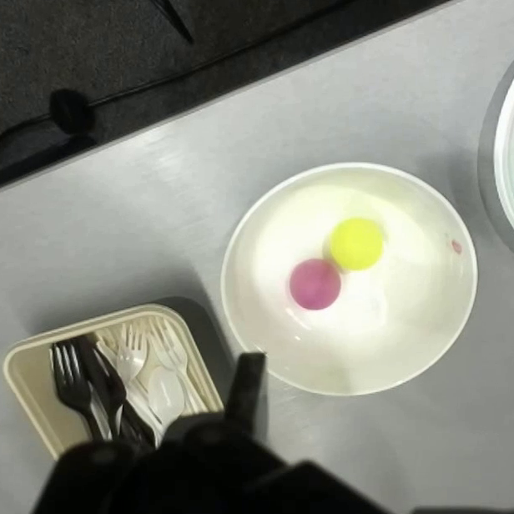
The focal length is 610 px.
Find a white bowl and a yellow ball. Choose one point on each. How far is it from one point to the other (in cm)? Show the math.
White bowl: pixel (347, 350), depth ≈ 48.6 cm
Yellow ball: pixel (355, 235), depth ≈ 44.1 cm
Offset across the image ≈ 8.7 cm
Depth offset = 48.6 − 44.1 = 4.5 cm
Straight-line distance = √(offset across the image² + depth offset²) = √(8.7² + 4.5²) = 9.8 cm
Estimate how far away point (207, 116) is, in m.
0.45
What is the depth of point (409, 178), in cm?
39.2
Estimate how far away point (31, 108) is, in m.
1.22
